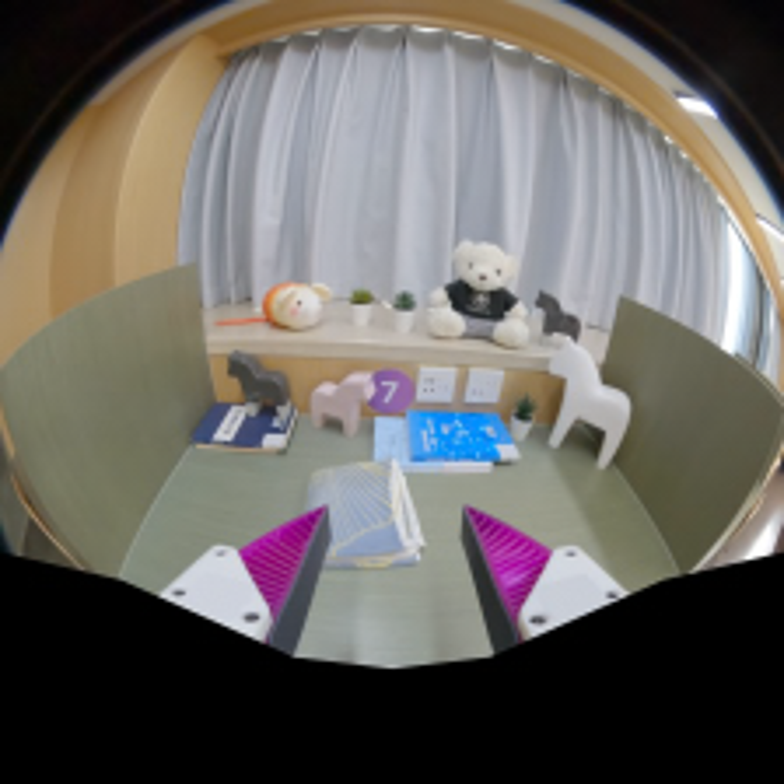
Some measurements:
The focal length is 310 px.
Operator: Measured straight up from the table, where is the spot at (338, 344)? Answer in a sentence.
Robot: Its height is 189mm.
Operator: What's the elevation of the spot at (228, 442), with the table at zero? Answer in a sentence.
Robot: Its height is 28mm.
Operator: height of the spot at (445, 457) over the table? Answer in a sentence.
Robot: Its height is 23mm.
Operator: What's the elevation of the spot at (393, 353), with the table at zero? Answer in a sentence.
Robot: Its height is 173mm.
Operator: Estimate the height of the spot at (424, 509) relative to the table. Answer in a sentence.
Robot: It's 0mm up.
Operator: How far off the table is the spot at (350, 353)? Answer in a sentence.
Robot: Its height is 168mm.
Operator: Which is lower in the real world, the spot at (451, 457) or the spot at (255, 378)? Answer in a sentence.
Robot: It's the spot at (451, 457).
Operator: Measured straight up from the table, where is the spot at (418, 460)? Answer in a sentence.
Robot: It's 18mm up.
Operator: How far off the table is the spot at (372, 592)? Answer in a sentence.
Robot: It's 0mm up.
